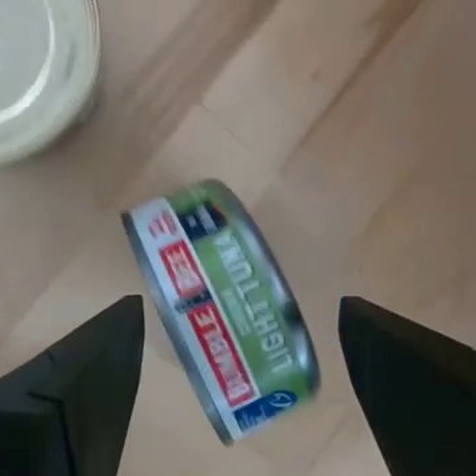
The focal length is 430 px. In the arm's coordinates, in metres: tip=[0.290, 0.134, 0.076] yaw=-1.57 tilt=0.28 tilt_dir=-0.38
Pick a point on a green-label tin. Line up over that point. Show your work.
Green-label tin: pixel (227, 314)
Spot straight below the gripper: (243, 315)
Gap right in the image ≈ -0.004 m
Gap up in the image ≈ 0.000 m
Image right, in the arm's axes = (cos(yaw), sin(yaw)) = (cos(-1.57), sin(-1.57)) = (0.001, -1.000)
Image up, in the arm's axes = (-sin(yaw), cos(yaw)) = (1.000, 0.001)
Move = gap right × image right + gap up × image up = -0.004 × (0.001, -1.000) + 0.000 × (1.000, 0.001) = (0.000, 0.004) m
Target = tip + move = (0.290, 0.134) + (0.000, 0.004) = (0.290, 0.138) m
Distance to move = √(0.000² + 0.004²) = 0.004 m
Lined up before the move (within 0.02 m)? 0.004 < 0.02, so yes
